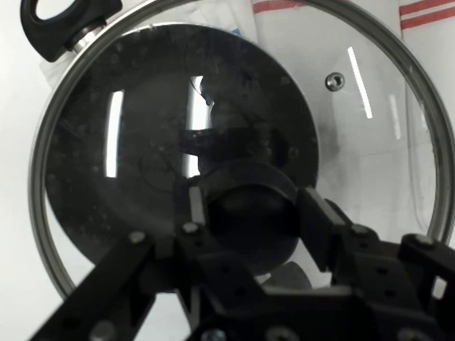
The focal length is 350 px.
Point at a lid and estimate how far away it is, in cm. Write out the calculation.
Position in the image: (195, 94)
Edges: (35, 147), (443, 106)
Apparent size = √((443 - 35)² + (147 - 106)²) = 410 px
Actual size ≈ 24.2 cm
Distance = focal length · actual size / apparent size = 350 · 24.2 / 410 = 20.7 cm
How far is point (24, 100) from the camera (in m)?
0.407
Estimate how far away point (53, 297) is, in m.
0.471
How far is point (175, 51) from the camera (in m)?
0.214
